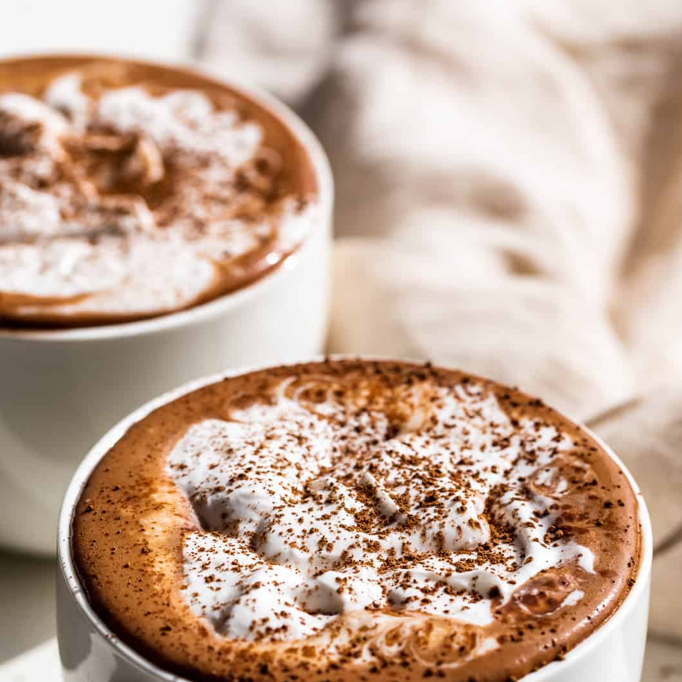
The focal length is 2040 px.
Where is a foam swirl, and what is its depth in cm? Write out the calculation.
Location: (365, 512)
Endpoints: (199, 523), (549, 498)
Size in the image = √((549 - 199)² + (523 - 498)²) = 351 px
True size ≈ 6.4 cm
Depth = focal length · true size / size in the image = 2040 · 6.4 / 351 = 37.2 cm
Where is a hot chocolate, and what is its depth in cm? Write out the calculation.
Location: (355, 535)
Endpoints: (73, 540), (637, 535)
Size in the image = √((637 - 73)² + (540 - 535)²) = 564 px
True size ≈ 10.1 cm
Depth = focal length · true size / size in the image = 2040 · 10.1 / 564 = 36.5 cm
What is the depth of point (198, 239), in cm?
46.1
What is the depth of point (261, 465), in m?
0.377
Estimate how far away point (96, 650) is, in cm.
34.6
